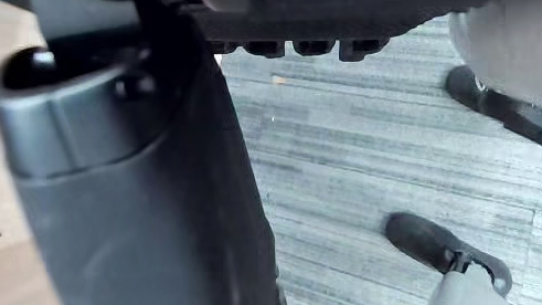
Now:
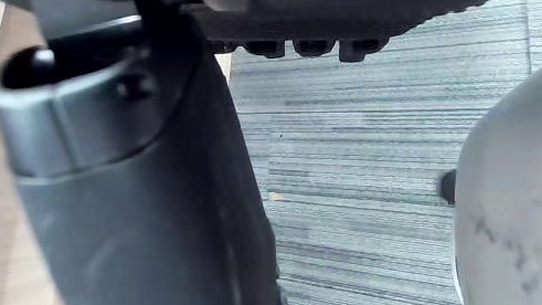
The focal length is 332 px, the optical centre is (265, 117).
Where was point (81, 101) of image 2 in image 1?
on the gripper
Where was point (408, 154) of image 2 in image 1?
[421, 43]
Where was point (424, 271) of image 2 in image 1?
[415, 153]
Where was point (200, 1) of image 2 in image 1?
on the gripper
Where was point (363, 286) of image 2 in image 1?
[355, 164]
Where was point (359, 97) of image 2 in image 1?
out of view
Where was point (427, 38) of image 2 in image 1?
out of view
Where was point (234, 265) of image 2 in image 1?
on the gripper
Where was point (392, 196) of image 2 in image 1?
[397, 83]
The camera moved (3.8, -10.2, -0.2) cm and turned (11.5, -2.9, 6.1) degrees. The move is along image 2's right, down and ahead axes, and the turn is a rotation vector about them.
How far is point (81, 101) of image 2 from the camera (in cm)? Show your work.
In image 1: it moves with the camera, so can't triangulate
Depth ≈ 4.4 cm
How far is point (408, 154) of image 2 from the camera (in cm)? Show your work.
In image 1: (421, 43)
Lens distortion: small
Without the rotation = (421, 43) rotated by (-11.5, 2.9, -6.1) degrees = (432, 93)
Parallax in y = 93 − 154 = -61 px
Pixels from centre = 93 − 117 = -24 px
Depth = (focal length × move down − pixels from centre × move ahead) ÷ parallax = (332 × (-10.2) − (-24) × (-0.2)) ÷ (-61) = (-3386.4 − 4.8) ÷ (-61) = -3391.2 ÷ (-61) = 55.6 cm
